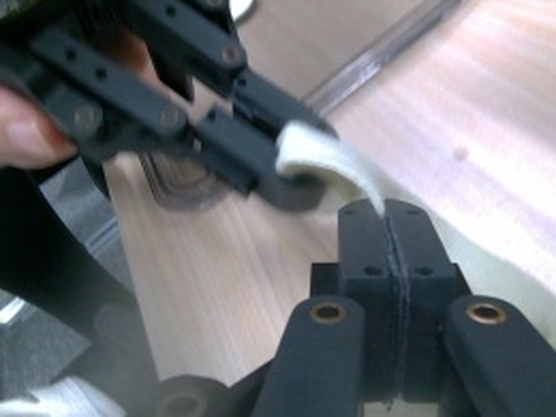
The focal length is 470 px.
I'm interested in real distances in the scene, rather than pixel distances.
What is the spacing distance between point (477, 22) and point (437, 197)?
9.8cm

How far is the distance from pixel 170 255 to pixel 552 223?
0.166 metres

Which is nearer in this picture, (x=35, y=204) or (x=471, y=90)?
(x=471, y=90)

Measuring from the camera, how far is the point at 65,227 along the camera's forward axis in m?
0.430

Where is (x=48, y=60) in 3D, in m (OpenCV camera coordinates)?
(-0.062, -0.040, 0.134)

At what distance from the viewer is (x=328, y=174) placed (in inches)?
4.81

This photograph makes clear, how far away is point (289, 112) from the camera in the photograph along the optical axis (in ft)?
0.441

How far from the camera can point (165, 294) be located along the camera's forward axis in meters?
0.216

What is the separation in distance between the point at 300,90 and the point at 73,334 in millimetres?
1205

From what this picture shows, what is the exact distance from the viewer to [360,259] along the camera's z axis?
0.084m

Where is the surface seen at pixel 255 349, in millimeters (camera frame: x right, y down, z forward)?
(-8, 53, 176)

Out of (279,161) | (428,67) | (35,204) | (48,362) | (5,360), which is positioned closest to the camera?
(279,161)

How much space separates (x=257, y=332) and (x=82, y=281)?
31.3 cm

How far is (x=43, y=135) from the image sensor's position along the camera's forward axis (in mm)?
140

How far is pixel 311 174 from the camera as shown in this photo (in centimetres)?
12.5

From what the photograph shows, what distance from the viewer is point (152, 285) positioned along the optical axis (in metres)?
0.223

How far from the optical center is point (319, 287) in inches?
3.53

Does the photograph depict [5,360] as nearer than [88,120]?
No

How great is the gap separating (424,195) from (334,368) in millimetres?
128

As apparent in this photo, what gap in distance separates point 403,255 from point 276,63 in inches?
8.39

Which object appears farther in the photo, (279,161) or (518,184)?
(518,184)

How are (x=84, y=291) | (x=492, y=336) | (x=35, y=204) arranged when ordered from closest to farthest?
(x=492, y=336), (x=35, y=204), (x=84, y=291)

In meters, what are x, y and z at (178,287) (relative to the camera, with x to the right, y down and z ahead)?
(-0.043, 0.035, 0.214)
